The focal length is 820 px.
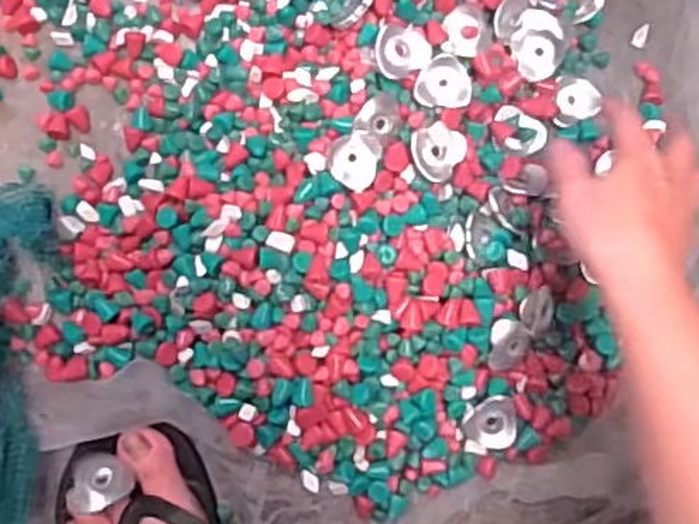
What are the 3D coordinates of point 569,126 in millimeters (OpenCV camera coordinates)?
(153, -94, 565)

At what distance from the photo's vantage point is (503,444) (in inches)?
21.24

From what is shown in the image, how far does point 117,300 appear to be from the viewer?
526 mm

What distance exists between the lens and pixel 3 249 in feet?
1.713

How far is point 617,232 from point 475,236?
137 mm

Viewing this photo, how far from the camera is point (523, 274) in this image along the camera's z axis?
1.726 ft

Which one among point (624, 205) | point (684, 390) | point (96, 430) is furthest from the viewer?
point (96, 430)

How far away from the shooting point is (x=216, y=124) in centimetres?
53.3

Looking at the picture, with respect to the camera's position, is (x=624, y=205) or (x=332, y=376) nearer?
(x=624, y=205)

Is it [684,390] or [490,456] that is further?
[490,456]

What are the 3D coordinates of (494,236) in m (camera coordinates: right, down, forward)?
(0.095, -0.017, 0.539)

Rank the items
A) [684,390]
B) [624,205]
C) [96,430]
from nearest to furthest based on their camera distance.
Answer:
[684,390], [624,205], [96,430]

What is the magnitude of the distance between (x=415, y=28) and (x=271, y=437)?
0.902ft

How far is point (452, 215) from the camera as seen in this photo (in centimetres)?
53.8

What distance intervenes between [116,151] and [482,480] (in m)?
0.324

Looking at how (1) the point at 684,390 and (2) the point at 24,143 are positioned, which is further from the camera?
(2) the point at 24,143

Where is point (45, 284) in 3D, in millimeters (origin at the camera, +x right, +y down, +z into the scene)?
(-194, 14, 530)

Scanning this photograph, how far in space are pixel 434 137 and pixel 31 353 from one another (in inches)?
11.37

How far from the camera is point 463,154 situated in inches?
20.56

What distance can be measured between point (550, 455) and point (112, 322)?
29.4 cm

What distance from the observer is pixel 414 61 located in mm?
521

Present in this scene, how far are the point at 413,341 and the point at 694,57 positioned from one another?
0.284 meters

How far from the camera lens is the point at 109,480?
49.3 cm
